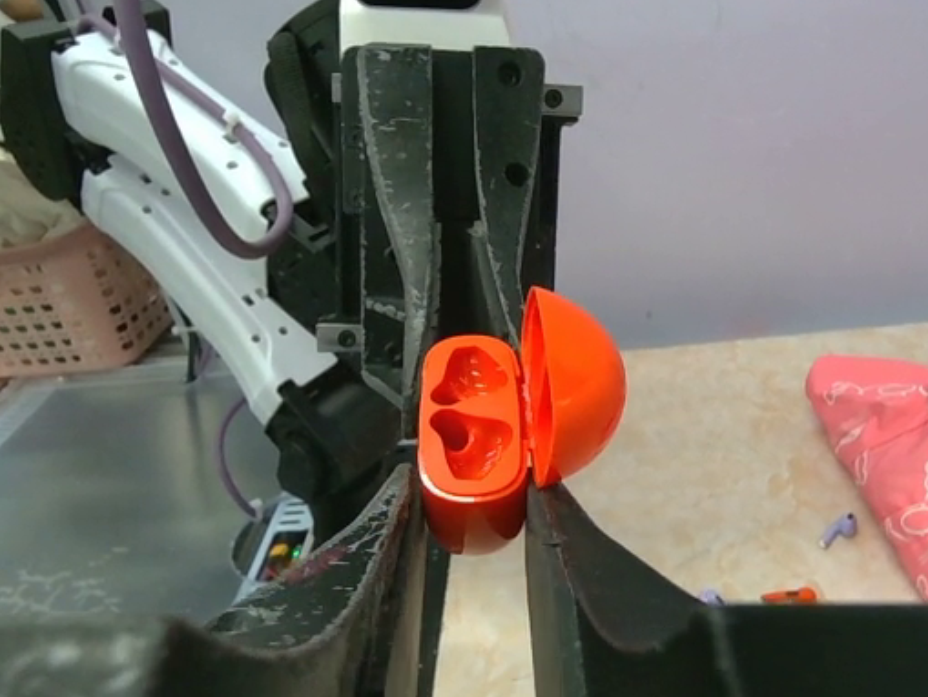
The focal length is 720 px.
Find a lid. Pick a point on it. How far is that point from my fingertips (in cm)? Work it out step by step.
Where the fingertips would meet: at (485, 482), depth ≈ 14.9 cm
Lid: at (573, 369), depth ≈ 12.7 cm
Forward = object depth − fingertip depth = 12.7 − 14.9 = -2.2 cm
Right of the fingertips ≈ 1.6 cm
Down from the fingertips ≈ -2.3 cm
Distance = √(forward² + right² + down²) = √((-2.2)² + 1.6² + (-2.3)²) = 3.6 cm
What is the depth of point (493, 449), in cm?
13.5
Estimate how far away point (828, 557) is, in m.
0.481
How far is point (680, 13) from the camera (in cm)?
62.1
